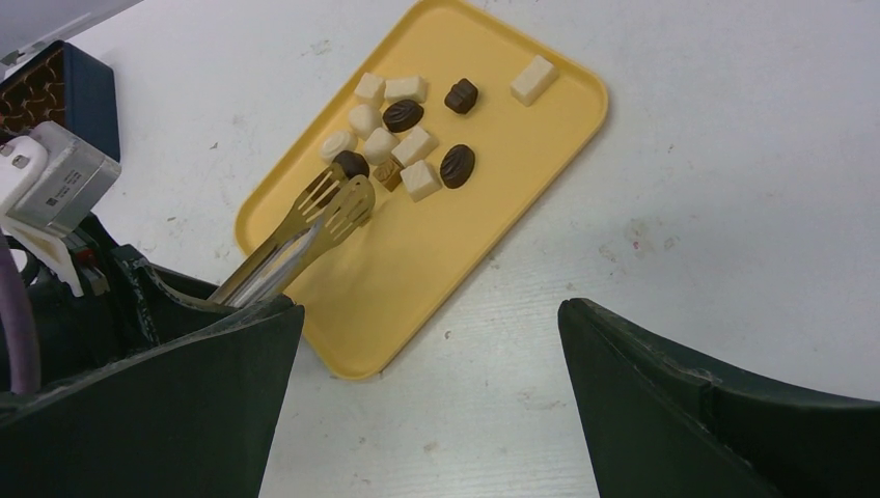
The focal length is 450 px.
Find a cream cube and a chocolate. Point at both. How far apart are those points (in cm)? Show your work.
Cream cube: pixel (419, 176), depth ≈ 36.7 cm
Chocolate: pixel (405, 113), depth ≈ 39.0 cm
Difference across the image ≈ 6.0 cm
Depth difference = 39.0 − 36.7 = 2.3 cm
Straight-line distance = √(difference across the image² + depth difference²) = √(6.0² + 2.3²) = 6.4 cm
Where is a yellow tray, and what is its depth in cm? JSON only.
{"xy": [380, 282], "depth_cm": 37.2}
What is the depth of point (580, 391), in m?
0.131
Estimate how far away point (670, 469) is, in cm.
8.2
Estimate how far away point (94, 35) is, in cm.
65.1
